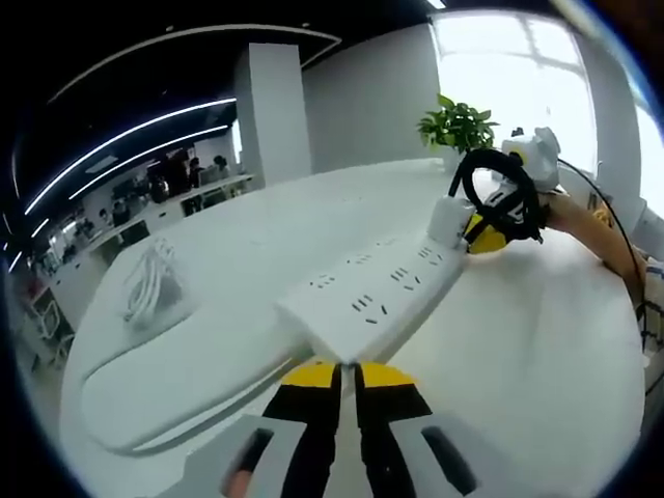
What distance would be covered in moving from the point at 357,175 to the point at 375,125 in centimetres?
212.3

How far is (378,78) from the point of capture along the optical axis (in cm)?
202.0

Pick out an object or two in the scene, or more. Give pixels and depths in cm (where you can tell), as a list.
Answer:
- white desk [541,342]
- power strip [374,293]: 15.0 cm
- white charger [449,219]: 20.7 cm

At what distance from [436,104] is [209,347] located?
8.700 ft

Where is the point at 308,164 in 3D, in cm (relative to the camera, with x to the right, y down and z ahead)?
(-44.7, -128.0, 264.5)

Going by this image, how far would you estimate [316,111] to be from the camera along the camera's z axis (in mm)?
2973

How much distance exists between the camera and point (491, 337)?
138 millimetres

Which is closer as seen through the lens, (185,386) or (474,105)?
(185,386)

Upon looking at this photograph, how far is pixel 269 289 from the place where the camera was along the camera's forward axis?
230mm

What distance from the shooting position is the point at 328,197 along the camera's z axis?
57.1 cm

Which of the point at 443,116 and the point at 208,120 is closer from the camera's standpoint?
the point at 443,116

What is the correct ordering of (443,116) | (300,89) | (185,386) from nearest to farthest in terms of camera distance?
(185,386), (443,116), (300,89)

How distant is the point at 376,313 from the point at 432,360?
0.054 m

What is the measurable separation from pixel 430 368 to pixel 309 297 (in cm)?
9.7

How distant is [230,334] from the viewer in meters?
0.174

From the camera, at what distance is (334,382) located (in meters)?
0.085

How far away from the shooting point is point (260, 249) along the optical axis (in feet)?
1.066

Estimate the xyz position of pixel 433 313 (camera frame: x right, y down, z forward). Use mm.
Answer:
(76, 43, 172)
